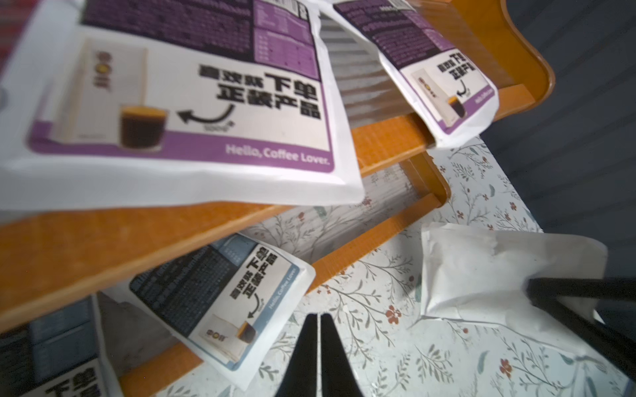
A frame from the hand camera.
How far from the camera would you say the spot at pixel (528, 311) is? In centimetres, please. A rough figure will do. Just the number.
17

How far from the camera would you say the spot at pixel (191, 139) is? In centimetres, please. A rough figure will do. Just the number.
6

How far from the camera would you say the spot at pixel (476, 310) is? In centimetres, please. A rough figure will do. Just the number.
19

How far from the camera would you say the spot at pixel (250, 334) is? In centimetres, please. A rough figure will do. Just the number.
16

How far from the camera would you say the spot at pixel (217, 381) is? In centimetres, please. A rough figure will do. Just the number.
17

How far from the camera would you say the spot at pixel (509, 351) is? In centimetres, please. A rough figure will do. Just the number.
28

